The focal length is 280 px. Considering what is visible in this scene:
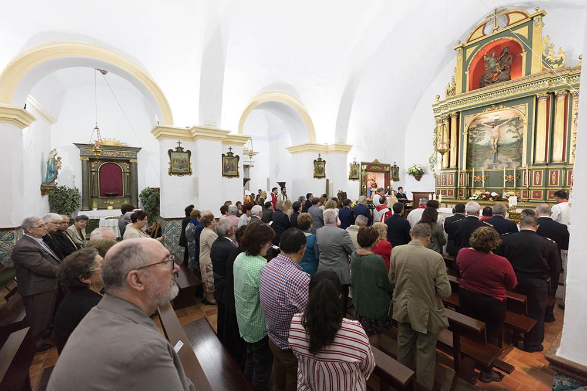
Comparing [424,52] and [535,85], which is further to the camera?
[424,52]

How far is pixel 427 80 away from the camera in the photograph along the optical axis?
45.1 feet

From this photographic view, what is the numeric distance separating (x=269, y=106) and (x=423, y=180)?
904 centimetres

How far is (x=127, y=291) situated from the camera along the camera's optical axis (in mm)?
1197

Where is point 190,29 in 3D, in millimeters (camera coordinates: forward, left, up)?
(7605, 2815, 4539)

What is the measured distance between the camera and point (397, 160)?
15.0 metres

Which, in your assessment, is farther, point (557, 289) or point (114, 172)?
point (114, 172)

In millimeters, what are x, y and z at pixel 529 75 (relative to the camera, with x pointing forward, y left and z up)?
(10125, -8594, 4377)

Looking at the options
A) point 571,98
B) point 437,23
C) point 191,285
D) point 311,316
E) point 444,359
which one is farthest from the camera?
point 437,23

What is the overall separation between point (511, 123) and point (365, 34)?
21.9 ft

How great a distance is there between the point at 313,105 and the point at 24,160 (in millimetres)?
9479

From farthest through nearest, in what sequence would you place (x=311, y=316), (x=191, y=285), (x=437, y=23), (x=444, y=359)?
(x=437, y=23)
(x=191, y=285)
(x=444, y=359)
(x=311, y=316)

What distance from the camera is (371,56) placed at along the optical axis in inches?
406

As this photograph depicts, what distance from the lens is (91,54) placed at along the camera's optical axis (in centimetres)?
690

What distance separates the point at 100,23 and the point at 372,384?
29.8ft

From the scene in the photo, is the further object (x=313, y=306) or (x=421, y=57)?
(x=421, y=57)

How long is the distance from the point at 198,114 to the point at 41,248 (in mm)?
5549

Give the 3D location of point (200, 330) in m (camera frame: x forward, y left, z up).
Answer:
(3.23, 1.08, -1.57)

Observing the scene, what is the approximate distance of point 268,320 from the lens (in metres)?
2.26

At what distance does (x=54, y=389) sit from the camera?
0.98m

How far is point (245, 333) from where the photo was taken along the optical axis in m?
2.55

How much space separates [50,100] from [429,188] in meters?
17.2

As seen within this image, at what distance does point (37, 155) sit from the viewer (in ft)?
31.5
